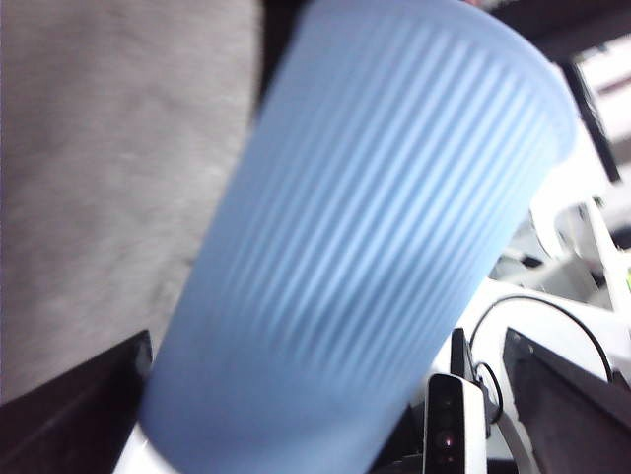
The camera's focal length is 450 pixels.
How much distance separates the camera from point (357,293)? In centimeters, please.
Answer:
8.6 centimeters
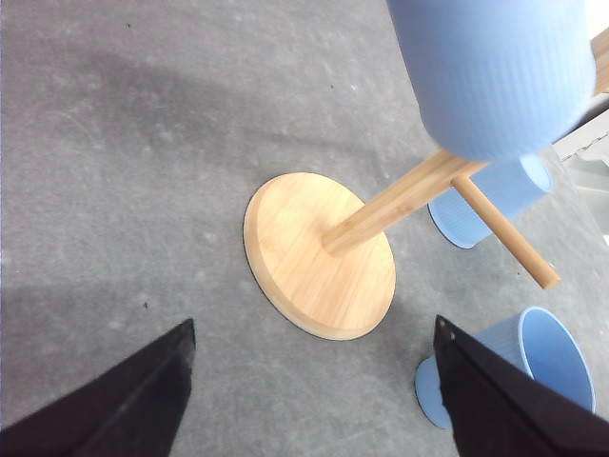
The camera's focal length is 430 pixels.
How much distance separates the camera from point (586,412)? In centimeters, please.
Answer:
8.0 centimeters
